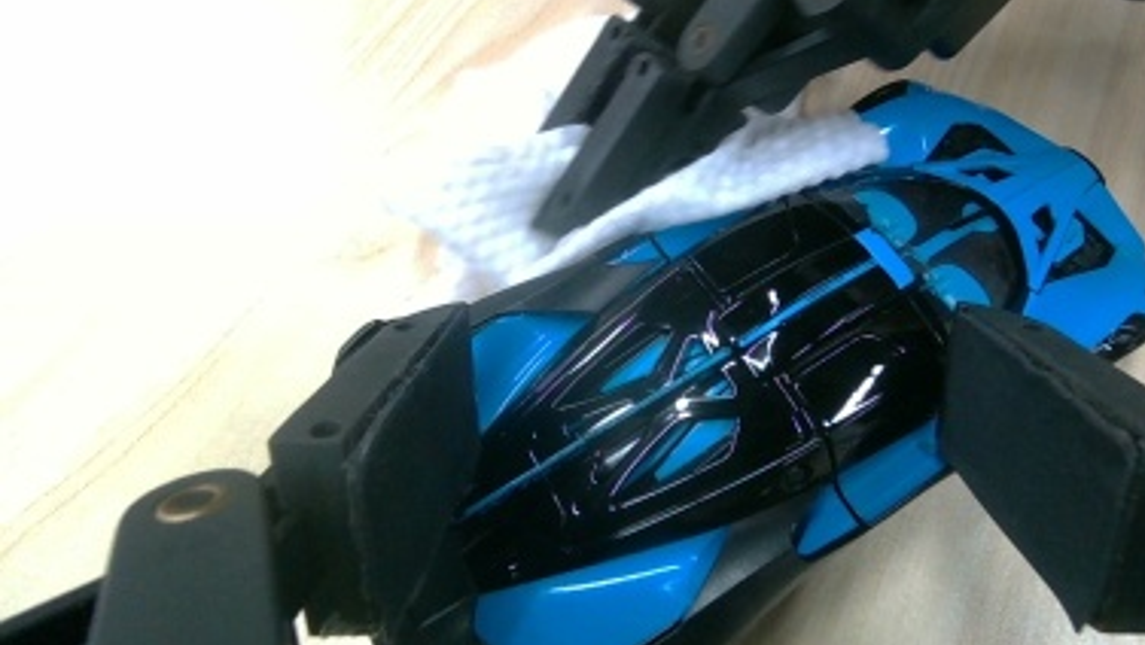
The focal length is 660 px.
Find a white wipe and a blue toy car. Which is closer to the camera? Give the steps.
White wipe: at (494, 162), depth ≈ 11.7 cm
Blue toy car: at (711, 369), depth ≈ 8.7 cm
Depths: 8.7 < 11.7
Closer to the camera: blue toy car
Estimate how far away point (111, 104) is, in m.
0.166
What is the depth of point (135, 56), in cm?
17.3
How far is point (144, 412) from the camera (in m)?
0.130
